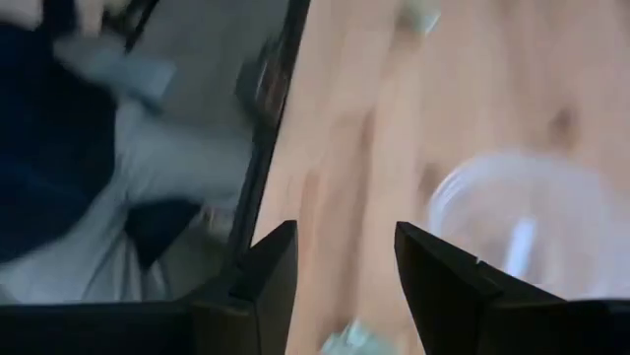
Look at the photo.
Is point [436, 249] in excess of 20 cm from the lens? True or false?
false
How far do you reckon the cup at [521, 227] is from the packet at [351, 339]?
14.9 cm
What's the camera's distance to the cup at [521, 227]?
23.3 cm
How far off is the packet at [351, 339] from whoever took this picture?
22.7 cm
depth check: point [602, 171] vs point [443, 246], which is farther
point [602, 171]
